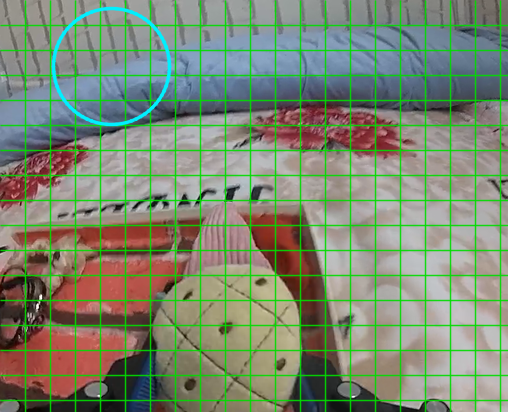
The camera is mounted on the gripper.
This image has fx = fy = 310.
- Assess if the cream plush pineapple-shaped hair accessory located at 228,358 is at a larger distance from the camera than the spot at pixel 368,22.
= No
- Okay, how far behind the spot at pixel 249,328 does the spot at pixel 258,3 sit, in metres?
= 0.776
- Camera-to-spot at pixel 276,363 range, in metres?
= 0.084
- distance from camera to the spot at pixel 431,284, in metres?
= 0.207
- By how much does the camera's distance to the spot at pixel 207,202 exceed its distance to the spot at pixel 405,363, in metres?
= 0.177
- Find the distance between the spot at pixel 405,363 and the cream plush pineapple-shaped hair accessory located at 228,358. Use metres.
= 0.140
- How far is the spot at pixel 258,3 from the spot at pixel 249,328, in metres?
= 1.060
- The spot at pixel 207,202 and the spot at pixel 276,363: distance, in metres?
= 0.263
